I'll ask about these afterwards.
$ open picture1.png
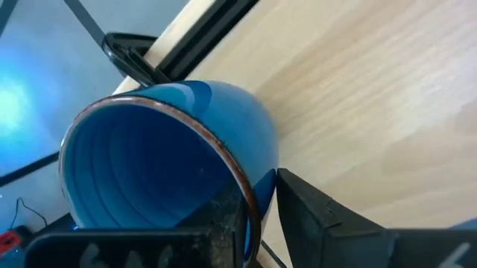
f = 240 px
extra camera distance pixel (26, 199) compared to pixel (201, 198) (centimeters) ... 184
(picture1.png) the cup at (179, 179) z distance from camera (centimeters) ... 15
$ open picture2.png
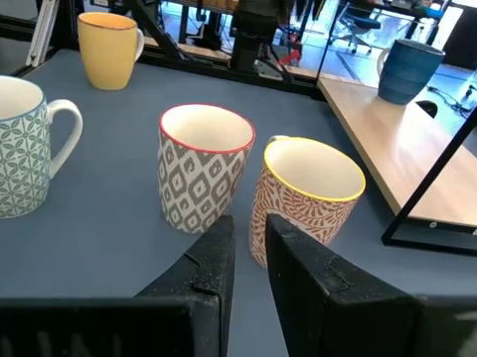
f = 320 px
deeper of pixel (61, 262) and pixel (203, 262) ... pixel (61, 262)
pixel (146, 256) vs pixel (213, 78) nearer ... pixel (146, 256)
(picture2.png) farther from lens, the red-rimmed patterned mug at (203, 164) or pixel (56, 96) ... pixel (56, 96)
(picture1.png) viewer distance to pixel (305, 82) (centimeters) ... 17
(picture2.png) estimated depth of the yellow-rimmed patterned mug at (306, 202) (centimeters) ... 23
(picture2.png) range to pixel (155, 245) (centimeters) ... 29
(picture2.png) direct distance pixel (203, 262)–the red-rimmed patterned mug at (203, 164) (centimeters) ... 18
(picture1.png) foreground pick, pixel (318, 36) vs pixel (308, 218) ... pixel (308, 218)
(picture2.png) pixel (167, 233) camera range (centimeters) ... 31
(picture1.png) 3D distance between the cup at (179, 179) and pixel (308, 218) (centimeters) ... 10
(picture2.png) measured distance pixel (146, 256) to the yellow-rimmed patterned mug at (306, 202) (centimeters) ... 15
